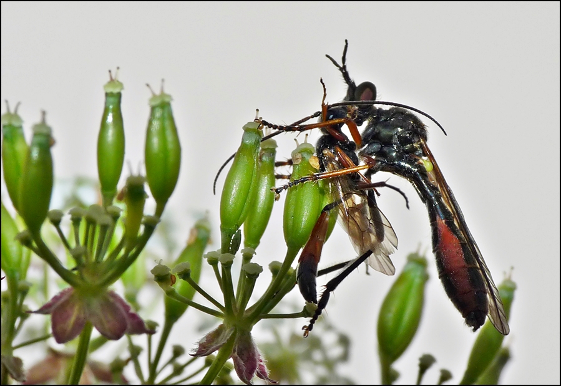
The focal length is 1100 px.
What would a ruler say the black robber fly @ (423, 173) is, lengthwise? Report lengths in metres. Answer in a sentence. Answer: The estimate for the length of the black robber fly @ (423, 173) is 0.019 m.
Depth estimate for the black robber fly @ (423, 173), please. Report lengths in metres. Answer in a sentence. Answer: The camera sees the black robber fly @ (423, 173) at a depth of 0.065 m.
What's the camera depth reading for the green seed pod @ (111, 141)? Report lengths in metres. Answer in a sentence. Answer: The range from the camera to the green seed pod @ (111, 141) is 0.055 m.
